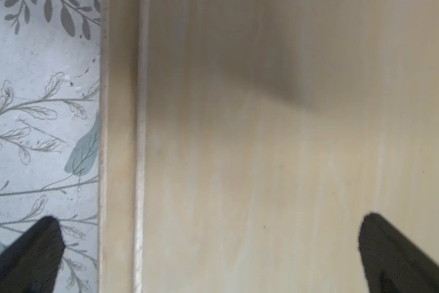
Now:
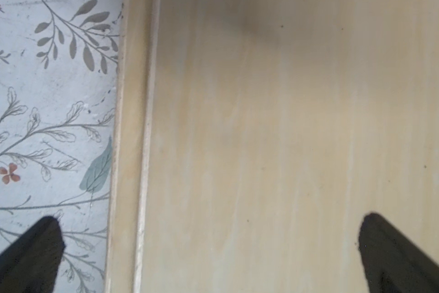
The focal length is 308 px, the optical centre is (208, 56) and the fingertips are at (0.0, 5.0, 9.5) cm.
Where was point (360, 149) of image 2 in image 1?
[392, 137]
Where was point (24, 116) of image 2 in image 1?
out of view
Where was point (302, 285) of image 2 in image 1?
[324, 288]
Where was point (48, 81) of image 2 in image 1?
[20, 48]
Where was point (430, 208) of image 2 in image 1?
out of view
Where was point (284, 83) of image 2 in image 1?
[305, 65]
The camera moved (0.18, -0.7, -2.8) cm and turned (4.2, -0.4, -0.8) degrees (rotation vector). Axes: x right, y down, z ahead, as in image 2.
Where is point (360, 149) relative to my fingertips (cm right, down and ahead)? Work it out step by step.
Same point in image 1: (392, 137)
Lens distortion: small
Corrected for the turn = (392, 137) rotated by (-4.2, 0.4, 0.8) degrees = (398, 165)
Shift in x = 398 − 360 = 38 px
Pixels from centre = 398 − 208 = 190 px
Depth = (focal length × move right − pixels from centre × move ahead) / shift = (308 × 0.18 − 190 × (-2.8)) / 38 = (55.44 − (-532)) / 38 = 587.44 / 38 = 15.5 cm
Right of the camera ≈ 7.6 cm
Down from the camera ≈ 4.4 cm
From the fingertips = (right, down, depth) − fingertips = (7.6, 4.4, 15.5) − (0.0, 5.0, 9.5) = (7.6, -0.6, 6.0) cm
Would the fingertips close on that exact spot? no
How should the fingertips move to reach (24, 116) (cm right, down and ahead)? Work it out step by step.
Same point in image 1: out of view, so can't triangulate
Estimated depth ≈ 18.2 cm
Right of the camera ≈ -10.9 cm
Down from the camera ≈ 3.3 cm
From the fingertips = (right, down, depth) − fingertips = (-10.9, 3.3, 18.2) − (0.0, 5.0, 9.5) = (-10.9, -1.7, 8.7) cm
Would the fingertips close on that exact spot? no
